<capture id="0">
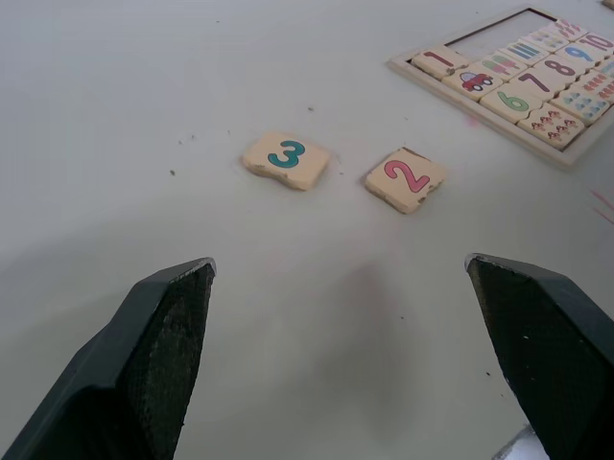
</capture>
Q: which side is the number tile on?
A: Right.
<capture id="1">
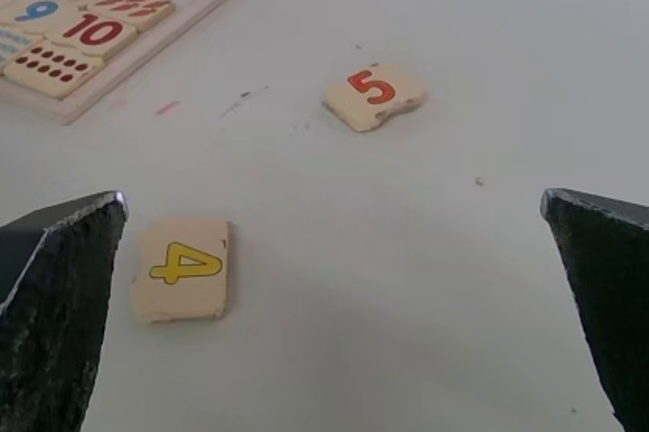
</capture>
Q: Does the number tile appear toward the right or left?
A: Left.
